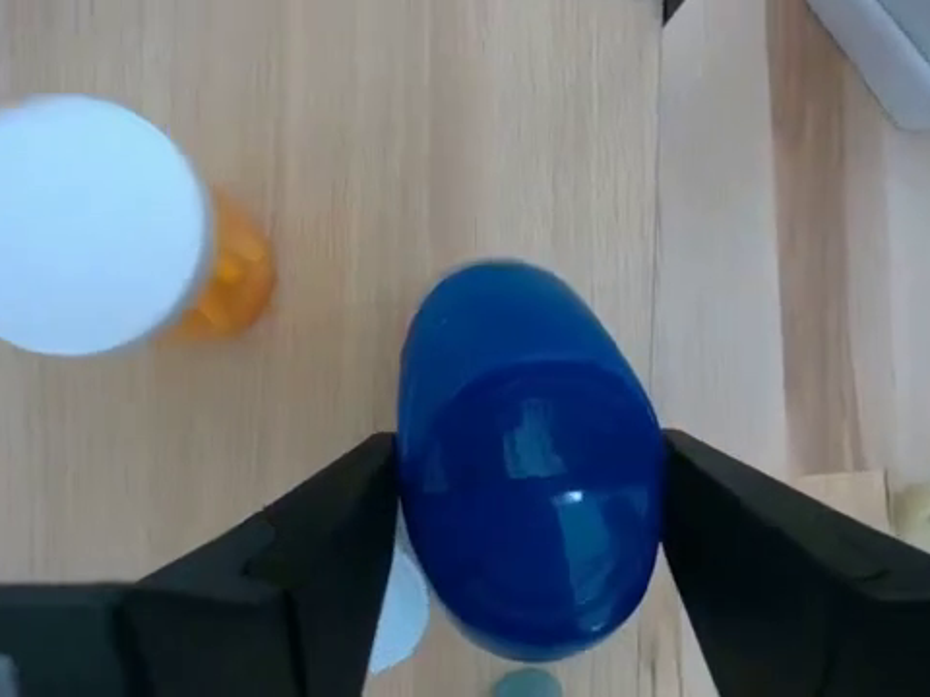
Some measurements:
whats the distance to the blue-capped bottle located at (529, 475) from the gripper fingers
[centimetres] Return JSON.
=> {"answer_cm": 2.2}
